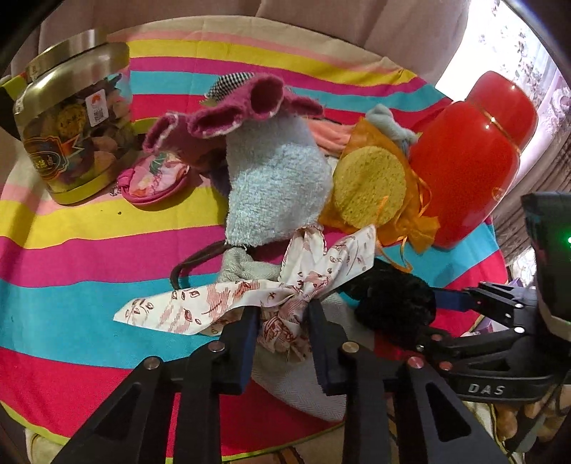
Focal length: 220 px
In this image, the depth of the grey cloth at (x=296, y=386) is roughly 4.5 inches.
Comparing the pink pouch at (x=153, y=178) with the light blue fluffy sock at (x=275, y=186), the nearer to the camera is the light blue fluffy sock.
Looking through the camera, pixel (x=444, y=195) is about 6.9 inches away.
